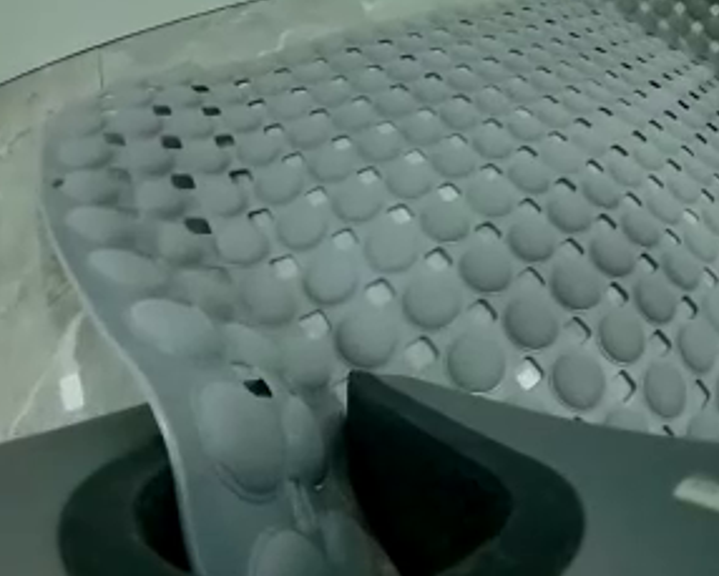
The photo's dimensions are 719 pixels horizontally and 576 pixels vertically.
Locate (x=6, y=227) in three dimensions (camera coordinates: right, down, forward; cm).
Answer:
(-18.6, -2.2, 15.3)

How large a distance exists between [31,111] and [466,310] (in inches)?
12.08

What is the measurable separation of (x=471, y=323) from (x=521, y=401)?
0.027m

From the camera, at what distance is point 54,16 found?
196mm

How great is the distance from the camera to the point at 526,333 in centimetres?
11.6

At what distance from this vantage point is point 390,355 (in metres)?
0.111

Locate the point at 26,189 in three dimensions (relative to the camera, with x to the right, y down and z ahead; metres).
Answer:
(-0.189, -0.046, 0.165)

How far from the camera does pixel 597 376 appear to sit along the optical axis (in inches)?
4.50

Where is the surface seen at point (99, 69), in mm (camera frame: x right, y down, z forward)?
(-203, -162, 222)

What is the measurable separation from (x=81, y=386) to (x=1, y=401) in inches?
1.57

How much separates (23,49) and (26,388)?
28.3cm

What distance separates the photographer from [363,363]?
110 millimetres

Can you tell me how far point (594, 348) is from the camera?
116mm

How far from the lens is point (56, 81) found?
214 mm

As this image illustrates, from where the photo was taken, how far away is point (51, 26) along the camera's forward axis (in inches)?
7.90

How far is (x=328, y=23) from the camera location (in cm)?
25.8

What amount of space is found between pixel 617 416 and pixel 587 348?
0.023 metres
